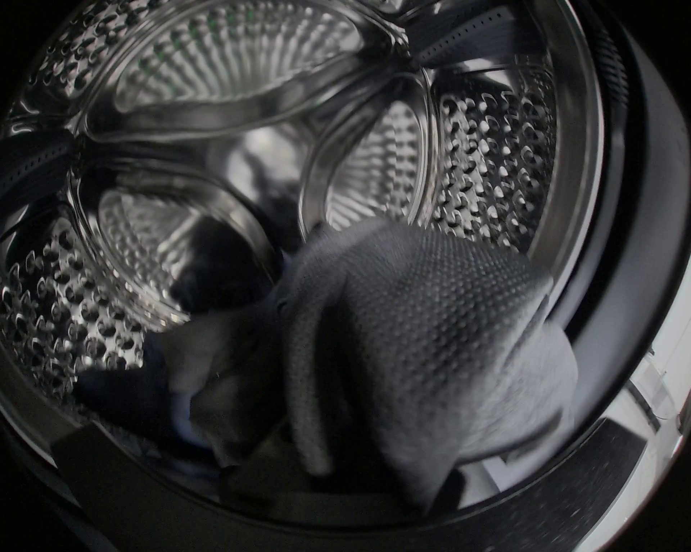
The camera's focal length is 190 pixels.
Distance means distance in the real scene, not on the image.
how far apart pixel (310, 151) and pixel (286, 108) -> Around 1.9 inches
Estimate how far from the lens pixel (199, 210) is. -> Around 5.8 inches
what depth is pixel (414, 149) at -> Around 8.6 inches
What's the distance from my viewpoint to pixel (335, 147)? -> Around 6.6 inches
Give the depth of pixel (435, 128) relative to the camera. -> Around 7.3 inches
Say the depth of pixel (286, 108). -> Around 5.0 inches
Which has the larger depth value, pixel (310, 151) or pixel (441, 185)? -> Pixel (441, 185)
